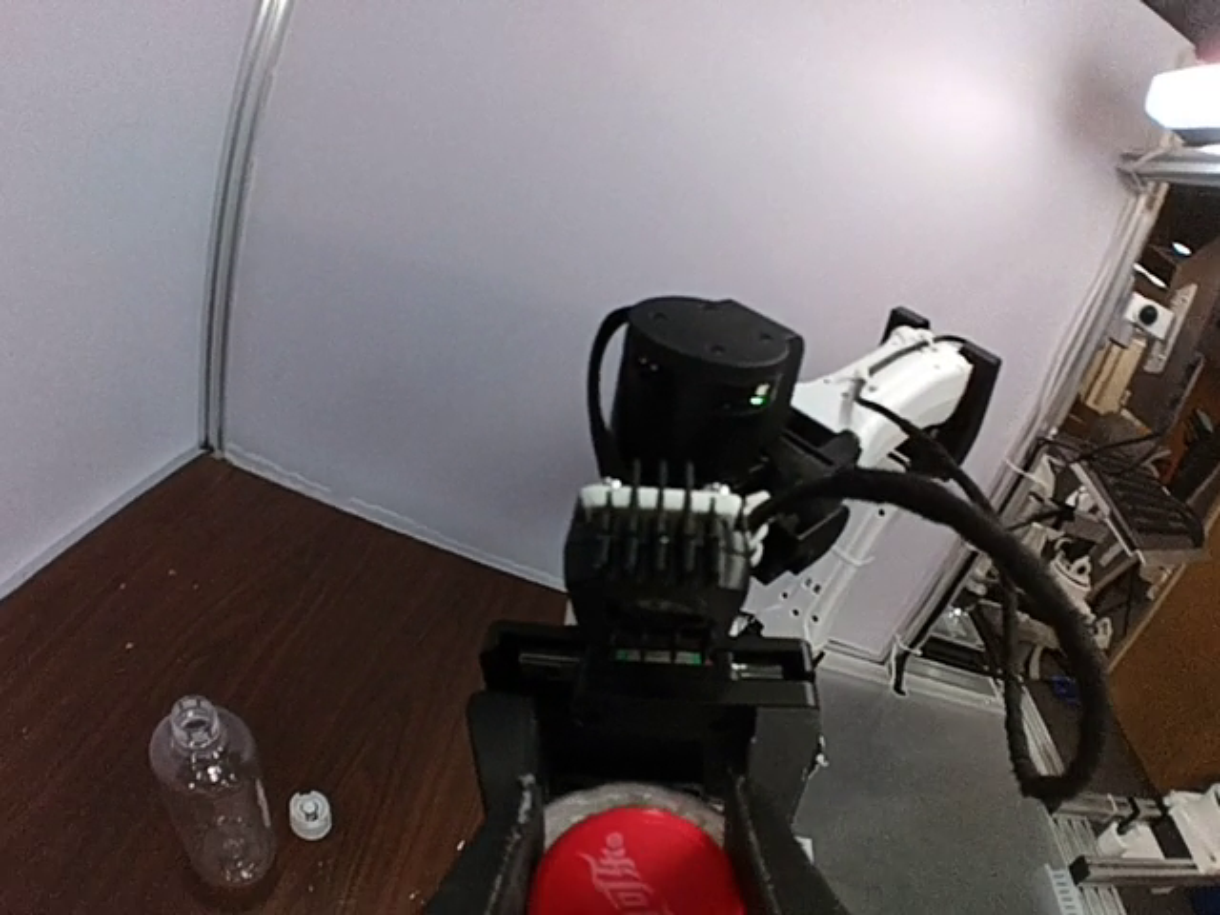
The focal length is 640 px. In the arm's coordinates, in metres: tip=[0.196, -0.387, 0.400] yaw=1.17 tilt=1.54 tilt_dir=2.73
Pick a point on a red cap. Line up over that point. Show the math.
Red cap: at (633, 858)
Going straight down, the gripper lands: below the image
Error right in the image ~ -0.004 m
Error up in the image ~ -0.017 m (measured parallel to the ground, though from here the point appears above the landing spot)
Image right, in the arm's axes = (cos(yaw), sin(yaw)) = (cos(1.17), sin(1.17)) = (0.390, 0.921)
Image up, in the arm's axes = (-sin(yaw), cos(yaw)) = (-0.921, 0.390)
Move = error right * image right + error up * image up = -0.004 * (0.390, 0.921) + (-0.017) * (-0.921, 0.390) = (0.014, -0.010) m
Goal = tip + move = (0.196, -0.387) + (0.014, -0.010) = (0.210, -0.397) m
Length of the move = sqrt(0.014**2 + (-0.010)**2) = 0.017 m
Lined up before the move (within 0.02 m)? 0.017 < 0.02, so yes
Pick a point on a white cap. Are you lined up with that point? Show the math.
White cap: at (307, 809)
Going straight down, the gripper lands: below the image
Error right in the image ~ -0.138 m
Error up in the image ~ 0.179 m
Image right, in the arm's axes = (cos(yaw), sin(yaw)) = (cos(1.17), sin(1.17)) = (0.390, 0.921)
Image up, in the arm's axes = (-sin(yaw), cos(yaw)) = (-0.921, 0.390)
Move = error right * image right + error up * image up = -0.138 * (0.390, 0.921) + 0.179 * (-0.921, 0.390) = (-0.219, -0.057) m
Goal = tip + move = (0.196, -0.387) + (-0.219, -0.057) = (-0.023, -0.444) m
Length of the move = sqrt((-0.219)**2 + (-0.057)**2) = 0.226 m
Lined up (within 0.02 m)? 0.226 >= 0.02, so no
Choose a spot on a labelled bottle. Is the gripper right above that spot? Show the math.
Labelled bottle: at (201, 748)
Going straight down, the gripper lands: below the image
Error right in the image ~ -0.178 m
Error up in the image ~ 0.122 m
Image right, in the arm's axes = (cos(yaw), sin(yaw)) = (cos(1.17), sin(1.17)) = (0.390, 0.921)
Image up, in the arm's axes = (-sin(yaw), cos(yaw)) = (-0.921, 0.390)
Move = error right * image right + error up * image up = -0.178 * (0.390, 0.921) + 0.122 * (-0.921, 0.390) = (-0.182, -0.116) m
Goal = tip + move = (0.196, -0.387) + (-0.182, -0.116) = (0.014, -0.503) m
Length of the move = sqrt((-0.182)**2 + (-0.116)**2) = 0.216 m
Lined up (within 0.02 m)? 0.216 >= 0.02, so no
